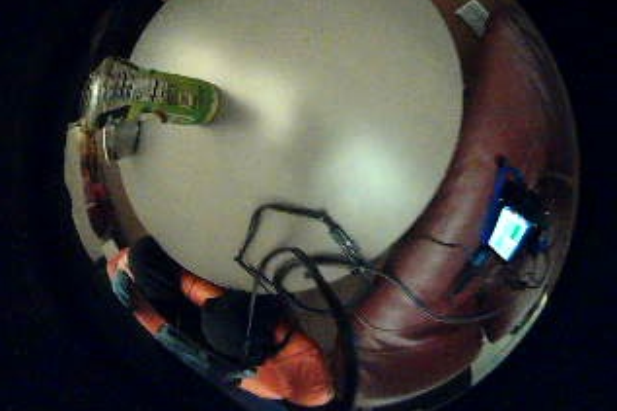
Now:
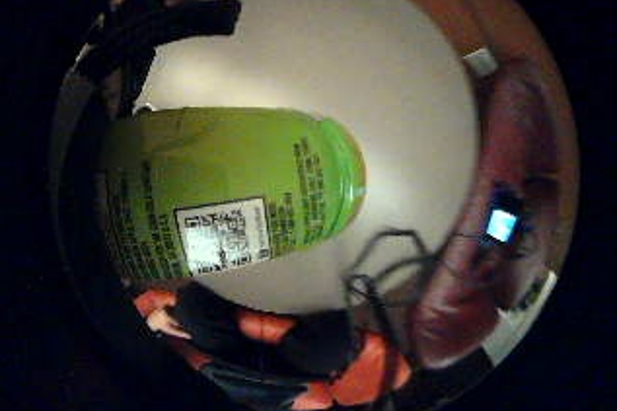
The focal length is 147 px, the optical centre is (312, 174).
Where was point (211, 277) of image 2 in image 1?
[153, 229]
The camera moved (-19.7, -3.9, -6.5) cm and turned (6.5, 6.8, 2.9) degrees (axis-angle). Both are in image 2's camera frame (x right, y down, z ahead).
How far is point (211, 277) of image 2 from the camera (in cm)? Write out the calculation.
Same point in image 1: (153, 229)
Lens distortion: too large to triangulate
Depth ≈ 22.6 cm
